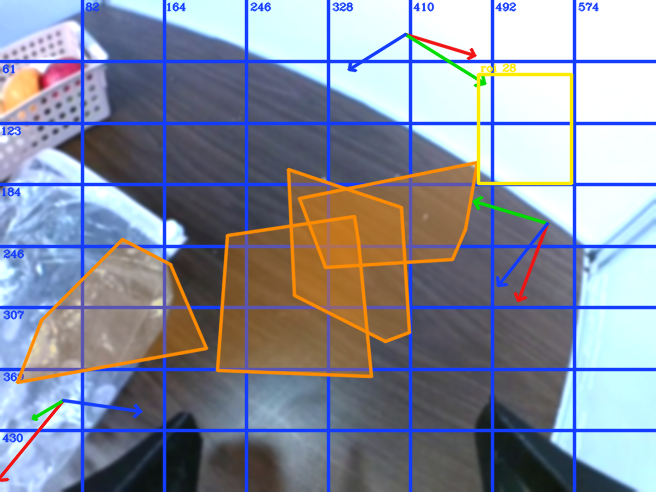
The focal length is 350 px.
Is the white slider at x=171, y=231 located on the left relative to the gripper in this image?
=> yes
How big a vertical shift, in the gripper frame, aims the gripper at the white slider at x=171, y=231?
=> up 0.006 m
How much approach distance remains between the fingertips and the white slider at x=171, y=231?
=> around 0.144 m
